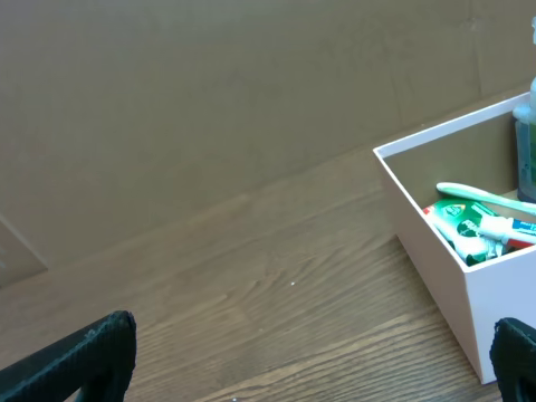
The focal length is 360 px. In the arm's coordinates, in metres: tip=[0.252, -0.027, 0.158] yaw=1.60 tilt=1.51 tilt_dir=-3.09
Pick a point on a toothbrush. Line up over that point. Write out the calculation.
Toothbrush: pixel (453, 189)
Where the gripper would land: below the picture
Offset right in the picture ≈ 0.101 m
Offset up in the picture ≈ 0.251 m
Picture right, in the arm's axes = (cos(yaw), sin(yaw)) = (cos(1.60), sin(1.60)) = (-0.029, 1.000)
Picture up, in the arm's axes = (-sin(yaw), cos(yaw)) = (-1.000, -0.029)
Move = offset right × picture right + offset up × picture up = 0.101 × (-0.029, 1.000) + 0.251 × (-1.000, -0.029) = (-0.254, 0.094) m
Goal = tip + move = (0.252, -0.027) + (-0.254, 0.094) = (-0.002, 0.067) m
Distance to move = √((-0.254)² + 0.094²) = 0.271 m
Lined up before moving (within 0.02 m)? 0.271 ≥ 0.02, so no
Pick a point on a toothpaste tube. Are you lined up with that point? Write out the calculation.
Toothpaste tube: pixel (518, 233)
Where the gripper would land: below the picture
Offset right in the picture ≈ 0.123 m
Offset up in the picture ≈ 0.164 m
Picture right, in the arm's axes = (cos(yaw), sin(yaw)) = (cos(1.60), sin(1.60)) = (-0.029, 1.000)
Picture up, in the arm's axes = (-sin(yaw), cos(yaw)) = (-1.000, -0.029)
Move = offset right × picture right + offset up × picture up = 0.123 × (-0.029, 1.000) + 0.164 × (-1.000, -0.029) = (-0.168, 0.118) m
Goal = tip + move = (0.252, -0.027) + (-0.168, 0.118) = (0.084, 0.091) m
Distance to move = √((-0.168)² + 0.118²) = 0.205 m
Lined up (within 0.02 m)? 0.205 ≥ 0.02, so no
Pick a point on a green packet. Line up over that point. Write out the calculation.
Green packet: pixel (453, 213)
Where the gripper would land: below the picture
Offset right in the picture ≈ 0.092 m
Offset up in the picture ≈ 0.224 m
Picture right, in the arm's axes = (cos(yaw), sin(yaw)) = (cos(1.60), sin(1.60)) = (-0.029, 1.000)
Picture up, in the arm's axes = (-sin(yaw), cos(yaw)) = (-1.000, -0.029)
Move = offset right × picture right + offset up × picture up = 0.092 × (-0.029, 1.000) + 0.224 × (-1.000, -0.029) = (-0.227, 0.086) m
Goal = tip + move = (0.252, -0.027) + (-0.227, 0.086) = (0.025, 0.059) m
Distance to move = √((-0.227)² + 0.086²) = 0.243 m
Lined up before moving (within 0.02 m)? 0.243 ≥ 0.02, so no
